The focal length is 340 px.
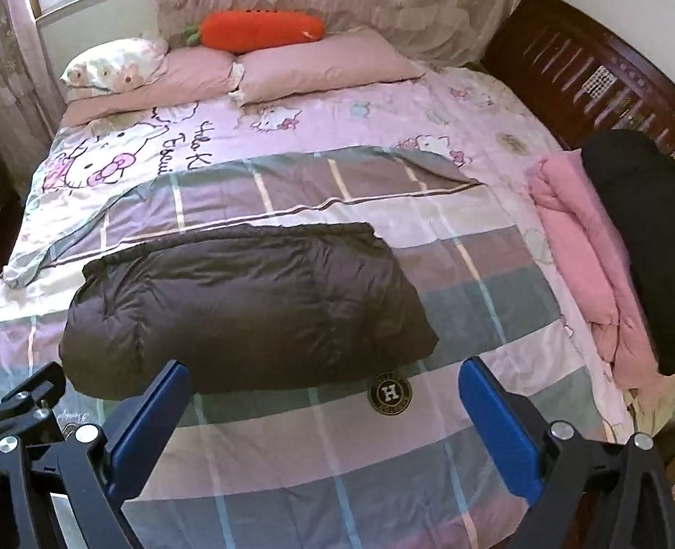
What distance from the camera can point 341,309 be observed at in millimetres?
527

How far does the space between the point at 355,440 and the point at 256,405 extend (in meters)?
0.190

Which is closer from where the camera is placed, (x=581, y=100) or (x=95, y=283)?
(x=95, y=283)

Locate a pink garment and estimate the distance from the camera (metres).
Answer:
(587, 262), 0.692 metres

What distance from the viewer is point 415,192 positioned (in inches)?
33.30

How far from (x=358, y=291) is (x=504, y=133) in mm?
976

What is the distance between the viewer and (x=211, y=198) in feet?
2.518

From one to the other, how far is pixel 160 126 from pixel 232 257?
0.731 metres

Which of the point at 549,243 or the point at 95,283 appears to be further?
the point at 549,243

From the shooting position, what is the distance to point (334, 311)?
0.524 meters

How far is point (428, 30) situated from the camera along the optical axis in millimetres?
1235

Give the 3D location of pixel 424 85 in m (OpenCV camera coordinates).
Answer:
(0.361, -0.765, 1.168)

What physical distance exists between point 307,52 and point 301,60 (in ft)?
0.245

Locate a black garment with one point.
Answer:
(658,240)

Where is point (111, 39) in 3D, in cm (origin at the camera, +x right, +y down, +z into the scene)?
(-97.4, -102.3, 92.5)

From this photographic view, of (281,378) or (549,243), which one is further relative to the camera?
(549,243)

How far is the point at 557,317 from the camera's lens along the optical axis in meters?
0.690

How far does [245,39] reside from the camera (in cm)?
103.9

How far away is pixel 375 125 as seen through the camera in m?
0.989
